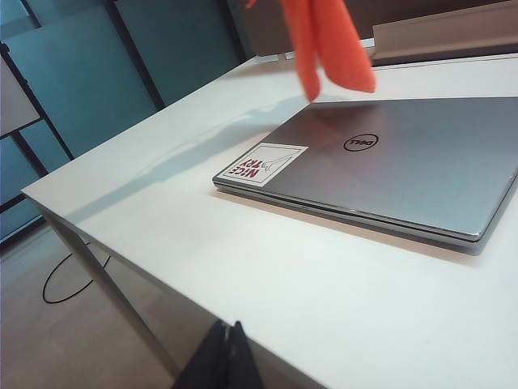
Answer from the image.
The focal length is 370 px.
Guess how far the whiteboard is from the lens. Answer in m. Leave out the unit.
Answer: 1.475
